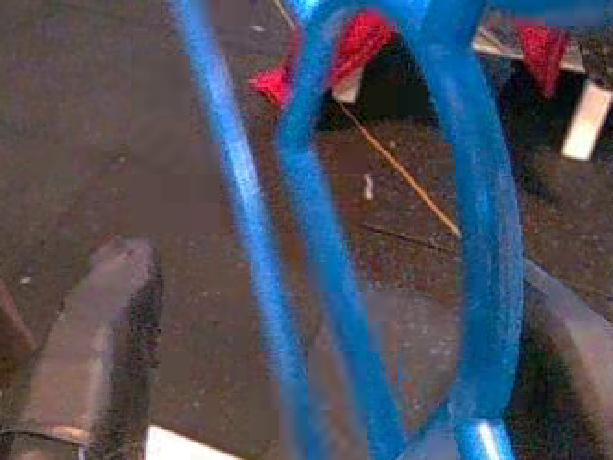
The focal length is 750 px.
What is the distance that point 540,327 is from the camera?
0.082 metres

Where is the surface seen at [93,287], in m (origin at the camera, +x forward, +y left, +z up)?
(0.084, 0.024, -0.007)

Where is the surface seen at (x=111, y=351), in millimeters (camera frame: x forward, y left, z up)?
(75, 20, -12)

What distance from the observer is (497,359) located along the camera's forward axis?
0.074 meters

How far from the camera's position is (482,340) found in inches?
3.08

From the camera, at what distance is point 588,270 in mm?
1172

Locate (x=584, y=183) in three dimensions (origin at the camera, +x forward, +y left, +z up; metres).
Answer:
(1.307, -0.473, 0.080)

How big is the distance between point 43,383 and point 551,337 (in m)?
0.052

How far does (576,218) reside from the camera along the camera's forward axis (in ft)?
4.089

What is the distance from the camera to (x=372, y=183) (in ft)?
4.203

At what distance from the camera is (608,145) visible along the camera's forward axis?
138.2 centimetres

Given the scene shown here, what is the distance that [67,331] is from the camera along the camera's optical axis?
0.249 ft

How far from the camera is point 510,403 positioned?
8.4cm
